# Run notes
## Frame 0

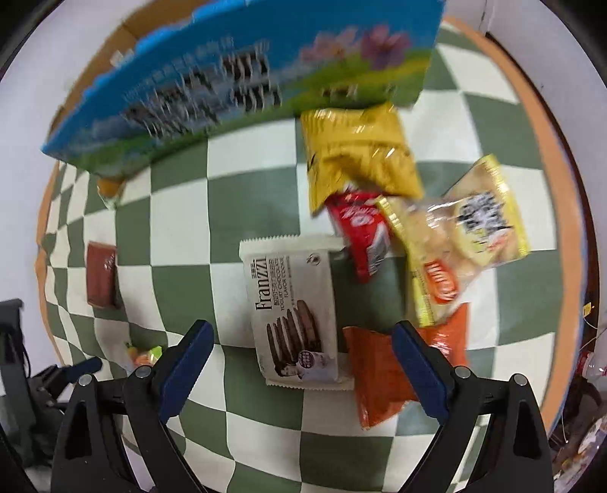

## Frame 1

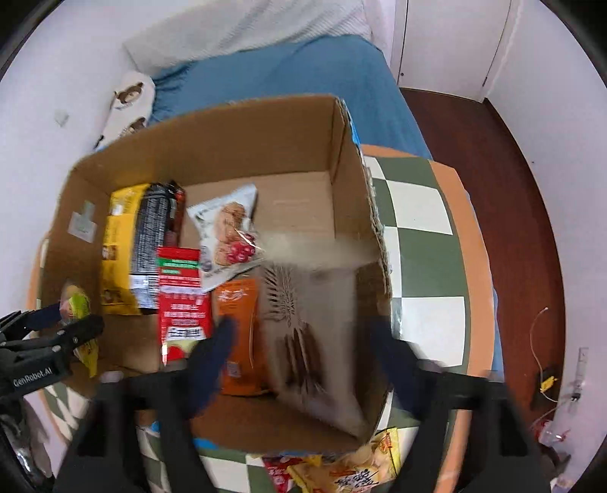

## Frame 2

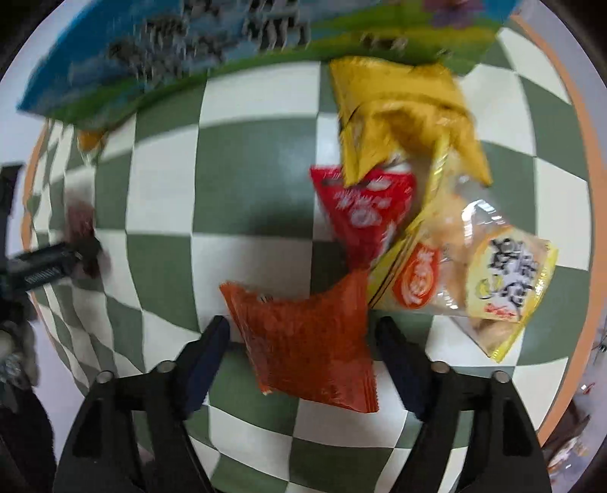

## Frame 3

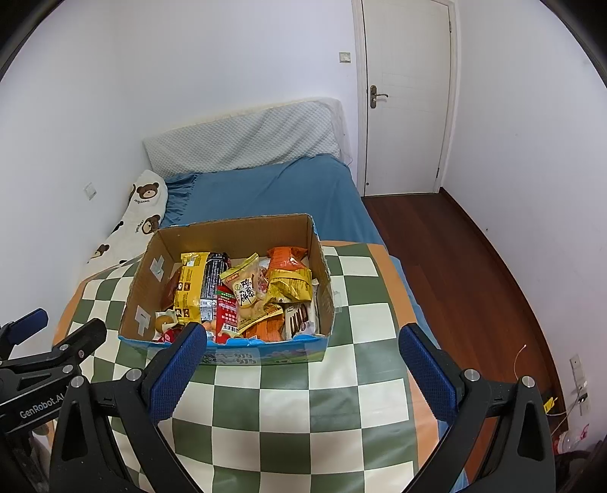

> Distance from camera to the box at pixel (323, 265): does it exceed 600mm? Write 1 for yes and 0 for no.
0
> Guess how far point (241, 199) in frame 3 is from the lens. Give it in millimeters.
1348
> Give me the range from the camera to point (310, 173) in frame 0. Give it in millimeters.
169
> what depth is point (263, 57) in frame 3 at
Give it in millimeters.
1162
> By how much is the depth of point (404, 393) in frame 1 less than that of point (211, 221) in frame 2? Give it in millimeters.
72
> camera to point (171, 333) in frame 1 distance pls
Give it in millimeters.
194
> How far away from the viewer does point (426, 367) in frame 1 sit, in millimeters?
69
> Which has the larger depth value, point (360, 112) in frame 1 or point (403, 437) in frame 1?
point (360, 112) in frame 1
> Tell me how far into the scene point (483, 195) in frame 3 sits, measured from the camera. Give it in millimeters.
1454
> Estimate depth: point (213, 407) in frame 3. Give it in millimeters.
313
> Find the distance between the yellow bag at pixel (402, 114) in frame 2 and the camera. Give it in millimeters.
84
